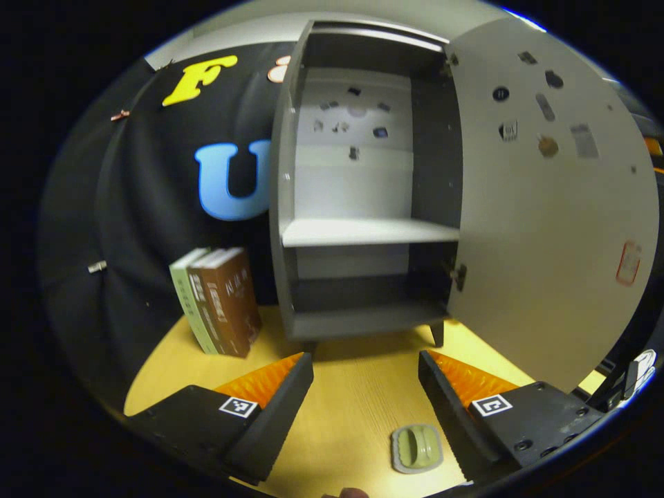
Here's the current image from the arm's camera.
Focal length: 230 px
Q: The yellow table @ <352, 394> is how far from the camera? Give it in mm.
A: Approx. 347 millimeters.
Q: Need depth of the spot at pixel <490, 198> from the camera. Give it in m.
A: Approx. 0.291 meters.
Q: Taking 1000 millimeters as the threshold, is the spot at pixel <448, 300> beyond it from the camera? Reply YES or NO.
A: NO.
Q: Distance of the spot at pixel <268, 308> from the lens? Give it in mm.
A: Approx. 754 millimeters.
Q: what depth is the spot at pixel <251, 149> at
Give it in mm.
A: Approx. 655 millimeters.
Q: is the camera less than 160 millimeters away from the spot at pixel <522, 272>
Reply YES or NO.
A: NO.
